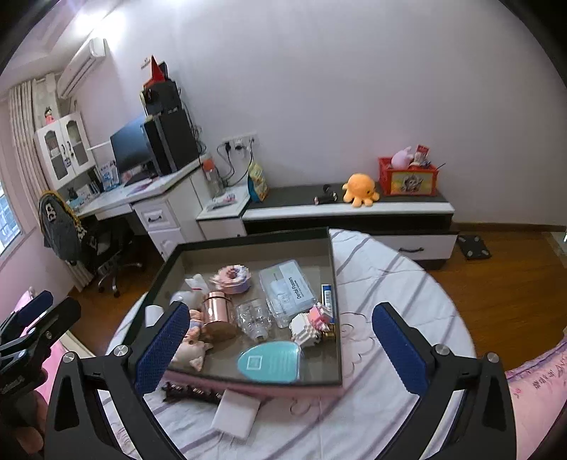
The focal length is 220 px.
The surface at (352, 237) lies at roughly 39.0 cm from the camera.
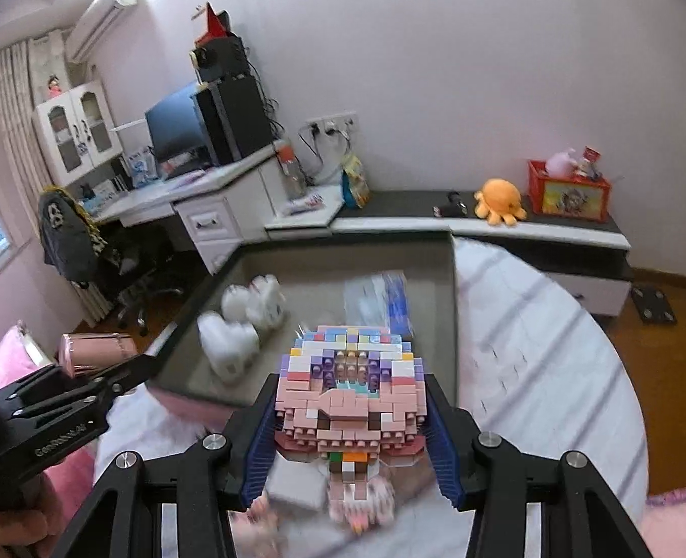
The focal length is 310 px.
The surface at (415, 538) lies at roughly 14.5 cm from the camera.
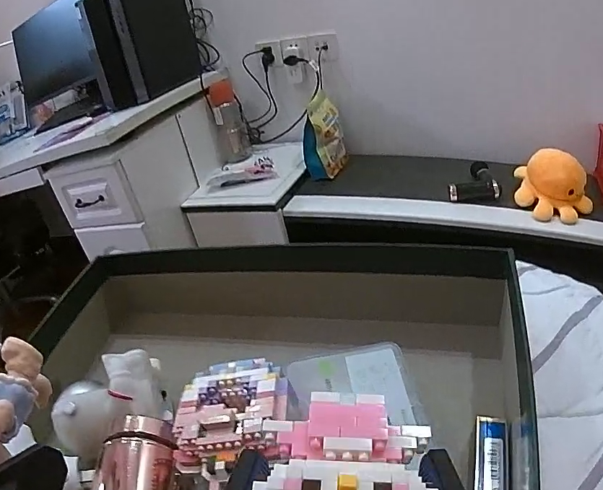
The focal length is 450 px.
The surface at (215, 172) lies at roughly 134.1 cm from the camera.
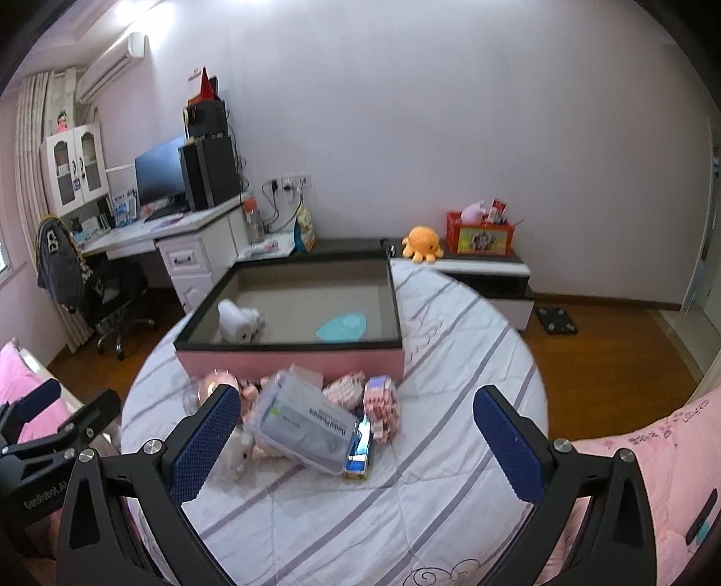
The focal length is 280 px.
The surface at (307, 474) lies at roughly 21.5 cm from the camera.
